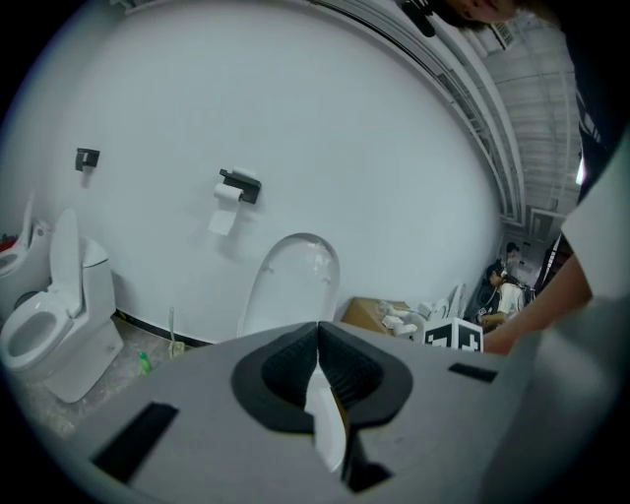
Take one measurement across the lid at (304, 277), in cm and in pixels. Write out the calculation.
Real size ≈ 35.9 cm
Edges: (251, 287), (338, 272)
Apparent size = √((338 − 251)² + (287 − 272)²) = 88 px
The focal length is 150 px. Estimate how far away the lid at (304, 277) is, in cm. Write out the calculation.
Depth = focal length × real size ÷ apparent size = 150 × 35.9 ÷ 88 = 61.2 cm
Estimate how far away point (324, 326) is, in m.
0.099
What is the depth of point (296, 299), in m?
0.598
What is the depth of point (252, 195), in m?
0.610
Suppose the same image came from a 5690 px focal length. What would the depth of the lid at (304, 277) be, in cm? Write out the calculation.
Depth = focal length × real size ÷ apparent size = 5690 × 35.9 ÷ 88 = 2321.3 cm
